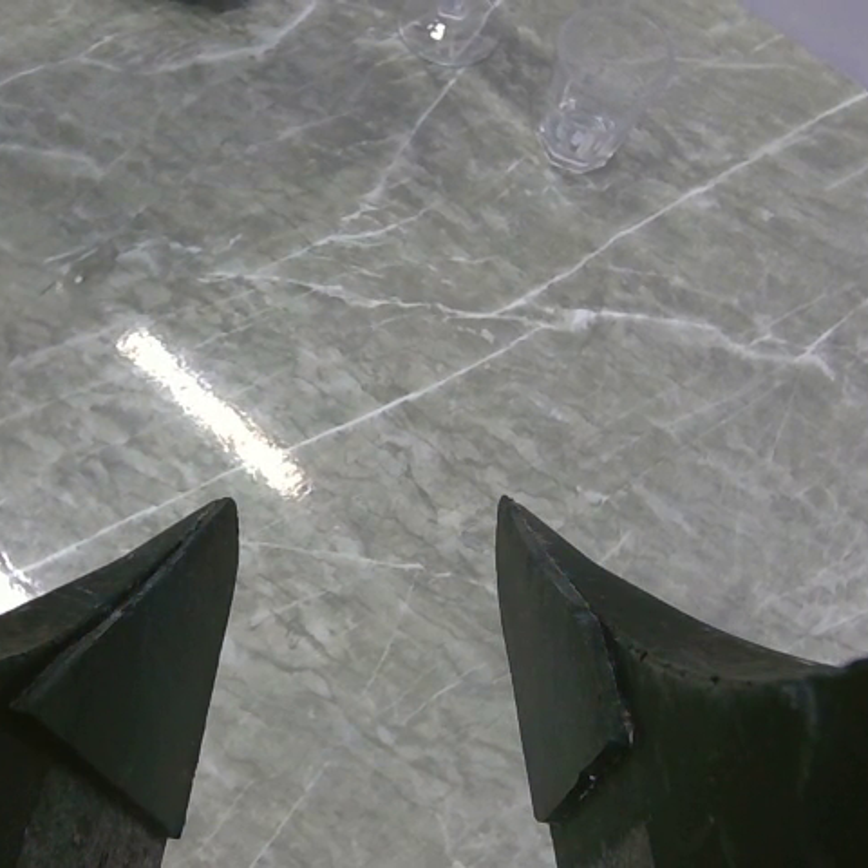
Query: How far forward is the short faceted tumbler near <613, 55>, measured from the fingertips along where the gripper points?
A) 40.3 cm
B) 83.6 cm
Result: A)
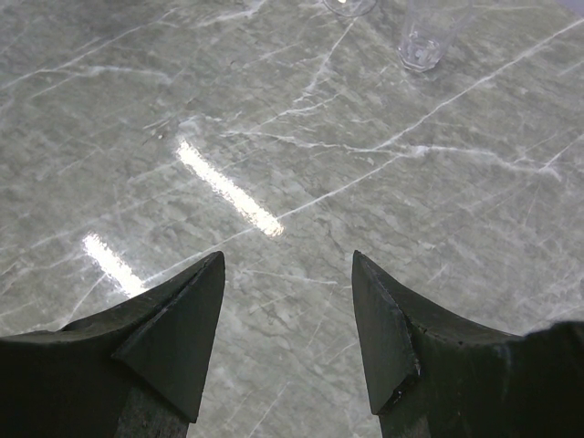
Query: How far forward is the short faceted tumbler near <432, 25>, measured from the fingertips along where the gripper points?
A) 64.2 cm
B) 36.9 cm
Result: B)
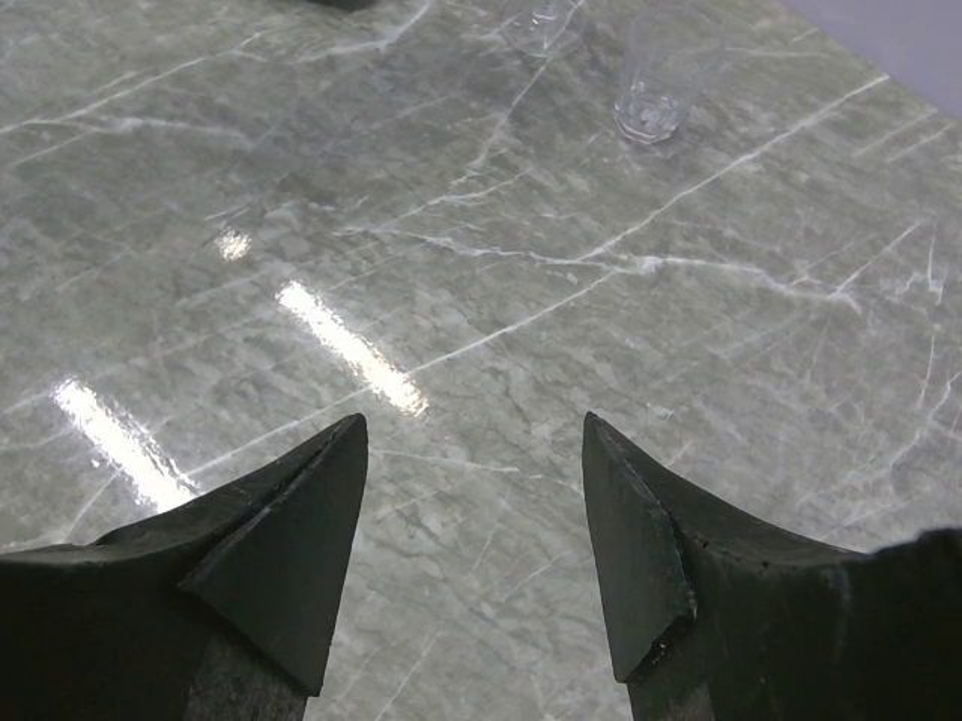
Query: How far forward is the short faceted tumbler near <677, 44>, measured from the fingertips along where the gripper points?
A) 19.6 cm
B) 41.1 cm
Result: B)
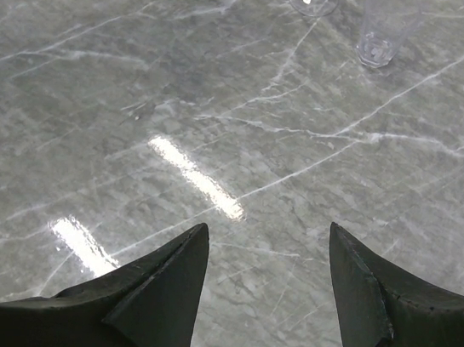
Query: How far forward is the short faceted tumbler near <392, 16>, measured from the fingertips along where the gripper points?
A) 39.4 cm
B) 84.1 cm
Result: A)
